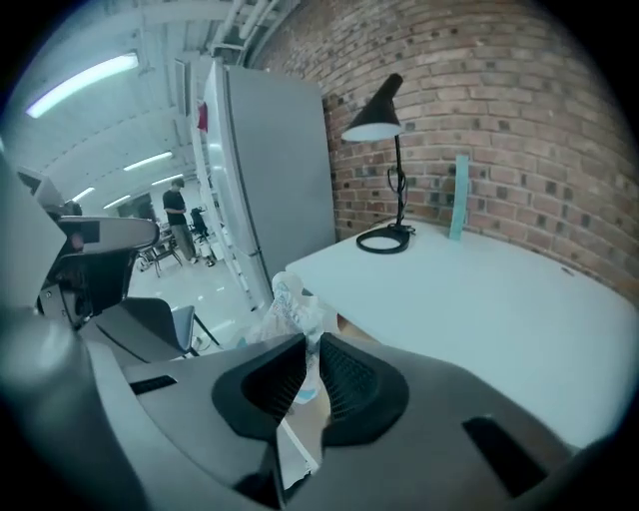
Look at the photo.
Operator: Has the point at 267,205 got more than 100 cm of space between it and the camera? Answer yes or no.
Robot: No.
Operator: what is distance of the point at 451,314 to the camera
Report lengths in cm. Roughly is fine. Leave out the unit.
Robot: 18
Operator: What is the direct line distance between the point at 446,310 and the point at 451,314 in cm? Roughly is fine. Leave out the unit.
Robot: 1
Operator: So which is further, the point at 446,310 or the point at 347,249?
Robot: point at 347,249
Operator: Give the depth of the point at 194,205 relative to the camera. Report lengths in cm. Roughly is fine. Leave out the unit.
Robot: 393
